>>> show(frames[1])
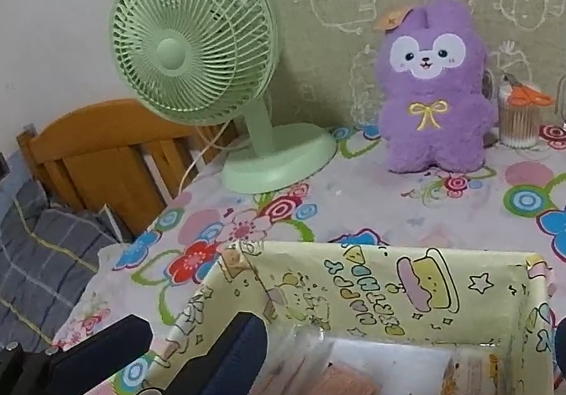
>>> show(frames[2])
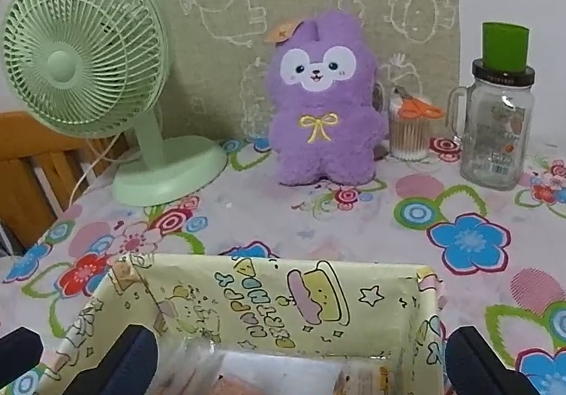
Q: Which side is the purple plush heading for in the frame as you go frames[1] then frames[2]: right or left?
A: left
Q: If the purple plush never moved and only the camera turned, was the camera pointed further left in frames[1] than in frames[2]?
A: yes
